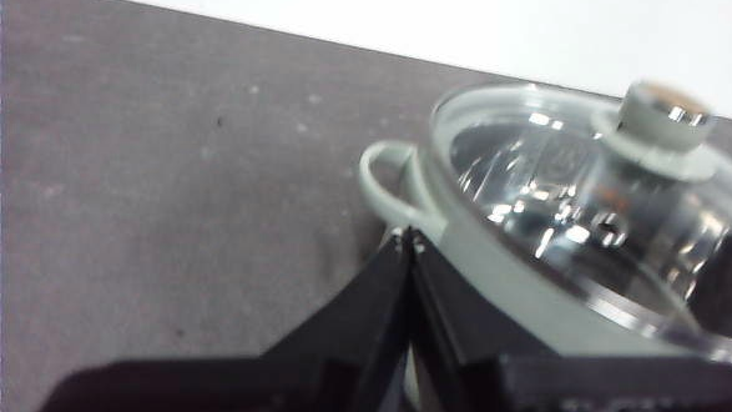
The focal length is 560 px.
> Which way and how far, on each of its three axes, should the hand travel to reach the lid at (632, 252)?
15.3 centimeters to the right, 13.9 centimeters down, 21.9 centimeters forward.
